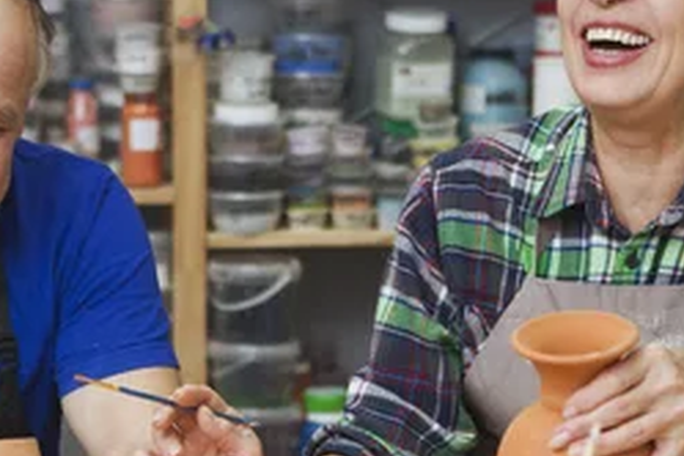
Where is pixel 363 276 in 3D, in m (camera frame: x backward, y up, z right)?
(-4.16, -0.09, 0.04)

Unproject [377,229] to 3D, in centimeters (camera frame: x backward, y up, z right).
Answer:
(-386, 0, 6)

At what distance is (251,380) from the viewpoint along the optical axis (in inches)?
152

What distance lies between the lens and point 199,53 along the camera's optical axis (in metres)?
3.73

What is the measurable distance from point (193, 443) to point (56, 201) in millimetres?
431

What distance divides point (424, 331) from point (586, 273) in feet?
0.61

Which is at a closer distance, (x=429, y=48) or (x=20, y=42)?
(x=20, y=42)

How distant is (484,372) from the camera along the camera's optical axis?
2.25 meters

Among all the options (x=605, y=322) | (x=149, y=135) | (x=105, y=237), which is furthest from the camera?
(x=149, y=135)

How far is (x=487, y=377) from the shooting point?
2.25 m

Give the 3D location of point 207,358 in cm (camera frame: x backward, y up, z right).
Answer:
(-383, -24, -24)

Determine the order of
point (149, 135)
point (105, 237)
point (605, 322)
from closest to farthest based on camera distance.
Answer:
point (605, 322)
point (105, 237)
point (149, 135)

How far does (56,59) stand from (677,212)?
182cm

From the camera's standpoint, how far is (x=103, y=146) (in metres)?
3.84

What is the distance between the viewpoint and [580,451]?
1.67 meters

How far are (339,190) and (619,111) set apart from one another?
161 centimetres

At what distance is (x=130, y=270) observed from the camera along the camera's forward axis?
222 cm

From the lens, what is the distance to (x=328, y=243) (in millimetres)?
3813

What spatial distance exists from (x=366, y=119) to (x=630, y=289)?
181 centimetres

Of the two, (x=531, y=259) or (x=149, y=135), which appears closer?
(x=531, y=259)

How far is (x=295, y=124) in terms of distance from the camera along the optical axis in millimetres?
3860

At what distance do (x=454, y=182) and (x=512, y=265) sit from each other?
11 centimetres

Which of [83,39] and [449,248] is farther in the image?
[83,39]
